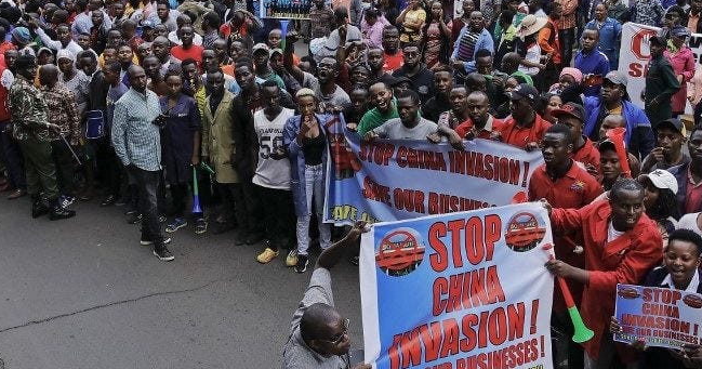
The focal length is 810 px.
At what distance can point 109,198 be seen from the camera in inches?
367

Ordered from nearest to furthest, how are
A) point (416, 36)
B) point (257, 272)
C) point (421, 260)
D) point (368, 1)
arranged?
point (421, 260), point (257, 272), point (416, 36), point (368, 1)

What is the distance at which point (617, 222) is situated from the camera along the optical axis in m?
4.41

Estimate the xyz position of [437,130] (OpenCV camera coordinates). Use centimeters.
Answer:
(69, -43, 640)

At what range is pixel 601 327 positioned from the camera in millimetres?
4560

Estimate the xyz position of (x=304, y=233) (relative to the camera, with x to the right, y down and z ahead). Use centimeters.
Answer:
(-42, 44, 732)

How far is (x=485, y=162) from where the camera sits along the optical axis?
6.16 metres

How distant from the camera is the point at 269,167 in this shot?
725 cm

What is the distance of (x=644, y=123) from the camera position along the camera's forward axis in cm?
656

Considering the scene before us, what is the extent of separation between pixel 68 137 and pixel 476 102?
469cm

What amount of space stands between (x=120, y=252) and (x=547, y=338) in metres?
4.76

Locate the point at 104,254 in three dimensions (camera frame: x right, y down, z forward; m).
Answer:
(-2.36, 0.67, 7.88)

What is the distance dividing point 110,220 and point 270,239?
2112 millimetres

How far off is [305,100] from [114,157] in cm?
343

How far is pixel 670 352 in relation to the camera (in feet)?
13.6

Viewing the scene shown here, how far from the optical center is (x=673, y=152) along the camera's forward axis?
5559 millimetres

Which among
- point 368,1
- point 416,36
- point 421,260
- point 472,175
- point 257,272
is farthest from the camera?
point 368,1

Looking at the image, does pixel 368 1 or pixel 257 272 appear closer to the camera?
pixel 257 272

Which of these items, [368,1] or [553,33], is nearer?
[553,33]

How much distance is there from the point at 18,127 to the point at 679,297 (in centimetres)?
683

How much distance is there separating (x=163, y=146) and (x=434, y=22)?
4.72 metres

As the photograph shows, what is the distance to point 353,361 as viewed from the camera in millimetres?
4351

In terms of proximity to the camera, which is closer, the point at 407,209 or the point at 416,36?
the point at 407,209
